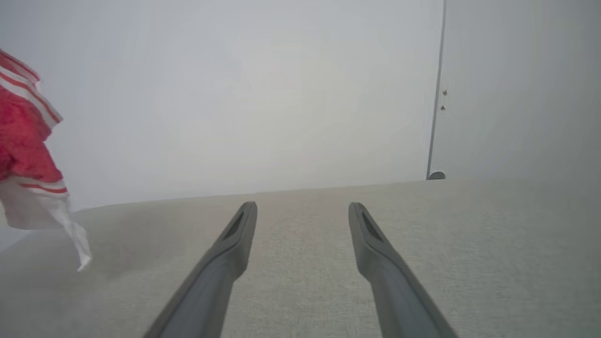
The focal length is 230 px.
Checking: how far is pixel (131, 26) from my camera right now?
53 cm
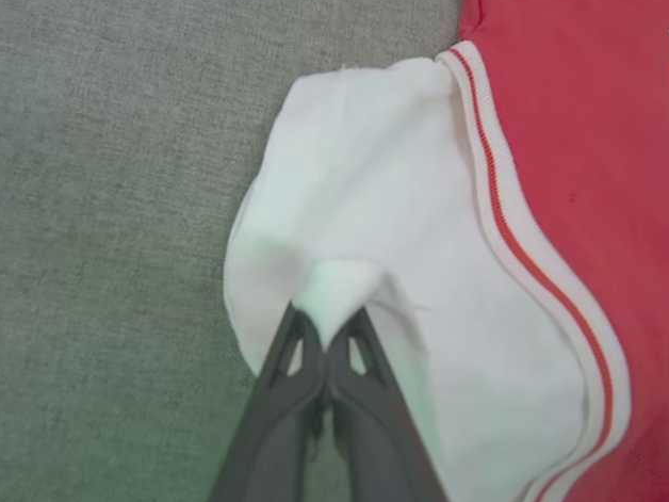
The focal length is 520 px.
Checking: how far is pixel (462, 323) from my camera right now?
13 cm
